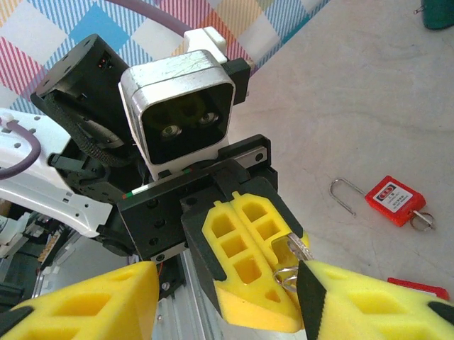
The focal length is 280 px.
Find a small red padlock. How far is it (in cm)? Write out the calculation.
Location: (392, 199)
Edge pixels: (380, 213), (390, 176)
Size in the image = sqrt((390 - 380)^2 + (213 - 176)^2) = 38 px
Physical size: about 4.5 cm
Distance = focal length * physical size / size in the image = 280 * 4.5 / 38 = 33.2 cm
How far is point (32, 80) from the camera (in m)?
0.59
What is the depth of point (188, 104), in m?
0.11
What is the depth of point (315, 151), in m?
0.43
